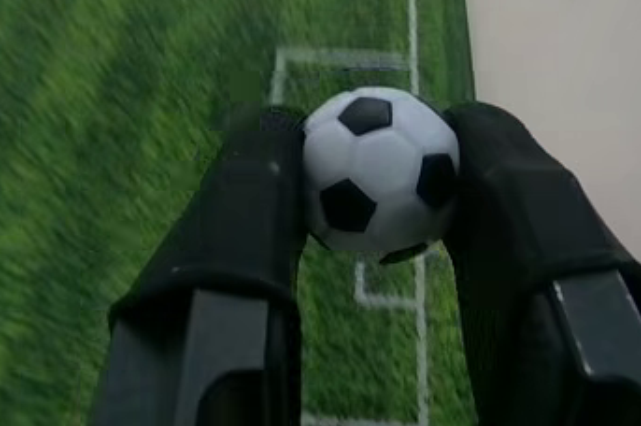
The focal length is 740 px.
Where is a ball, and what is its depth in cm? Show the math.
Pixel: (380, 152)
Opposite edges: (381, 88), (381, 260)
Apparent size = 260 - 88 = 172 px
Real size ≈ 2.1 cm
Distance = focal length × real size / apparent size = 740 × 2.1 / 172 = 9.0 cm
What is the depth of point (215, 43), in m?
0.163
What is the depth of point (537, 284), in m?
0.065
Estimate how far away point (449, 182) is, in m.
0.086
